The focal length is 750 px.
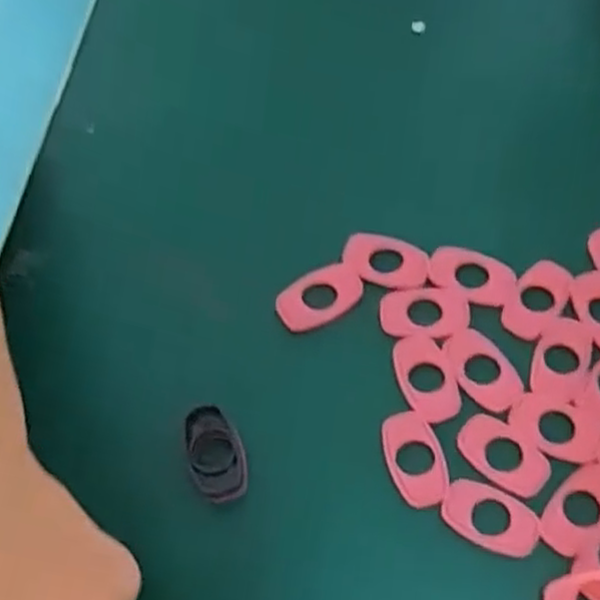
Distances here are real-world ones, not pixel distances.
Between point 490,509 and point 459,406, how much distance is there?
0.126ft

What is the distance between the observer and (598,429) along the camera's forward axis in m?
0.248

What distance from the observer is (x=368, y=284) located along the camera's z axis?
285 millimetres

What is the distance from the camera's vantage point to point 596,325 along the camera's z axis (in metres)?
0.266

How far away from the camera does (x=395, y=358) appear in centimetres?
26.9

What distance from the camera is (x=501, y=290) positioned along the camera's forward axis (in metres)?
0.276

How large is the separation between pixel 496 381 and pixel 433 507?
50mm

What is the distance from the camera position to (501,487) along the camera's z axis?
0.788 ft

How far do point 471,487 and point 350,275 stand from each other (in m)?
0.092

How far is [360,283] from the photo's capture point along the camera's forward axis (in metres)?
0.285

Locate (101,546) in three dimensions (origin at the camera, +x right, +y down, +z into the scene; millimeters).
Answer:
(-54, 69, 206)

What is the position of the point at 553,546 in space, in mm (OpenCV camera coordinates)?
(83, 80, 230)

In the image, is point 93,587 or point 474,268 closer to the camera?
point 93,587

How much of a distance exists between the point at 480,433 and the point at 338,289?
0.251 ft

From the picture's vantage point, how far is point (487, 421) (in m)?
0.252

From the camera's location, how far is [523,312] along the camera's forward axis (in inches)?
10.70

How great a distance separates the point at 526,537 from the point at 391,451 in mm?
53

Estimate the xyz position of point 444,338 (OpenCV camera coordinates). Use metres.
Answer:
(0.053, 0.015, 0.269)
